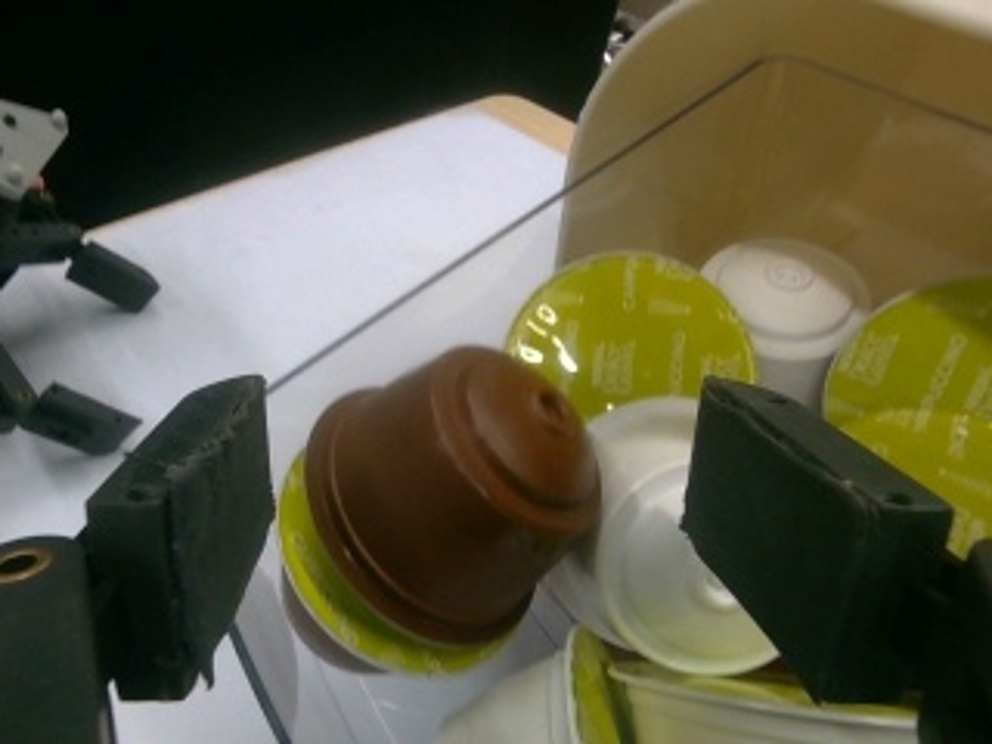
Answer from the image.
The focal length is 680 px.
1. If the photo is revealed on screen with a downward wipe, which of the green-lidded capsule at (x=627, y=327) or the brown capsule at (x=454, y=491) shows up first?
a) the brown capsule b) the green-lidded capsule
b
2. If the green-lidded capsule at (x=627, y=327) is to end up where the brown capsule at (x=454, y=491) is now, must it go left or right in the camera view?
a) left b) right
a
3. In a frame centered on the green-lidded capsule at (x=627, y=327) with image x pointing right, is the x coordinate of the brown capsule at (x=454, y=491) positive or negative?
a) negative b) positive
a
